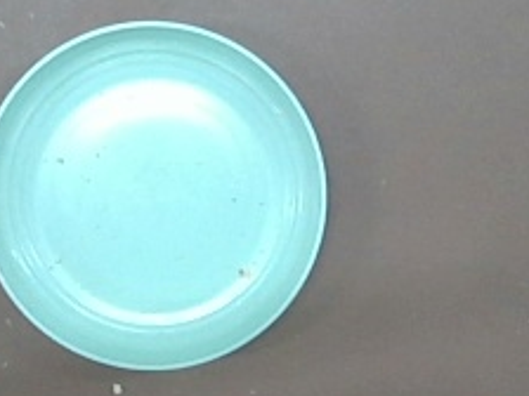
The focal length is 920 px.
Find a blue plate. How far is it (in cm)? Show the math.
Pixel: (149, 170)
Opposite edges: (151, 22), (151, 368)
Apparent size = 368 − 22 = 346 px
Physical size ≈ 19.8 cm
Depth = focal length × physical size / apparent size = 920 × 19.8 / 346 = 52.6 cm
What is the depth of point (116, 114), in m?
0.53
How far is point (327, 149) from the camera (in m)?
0.54
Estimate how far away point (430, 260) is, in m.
0.55
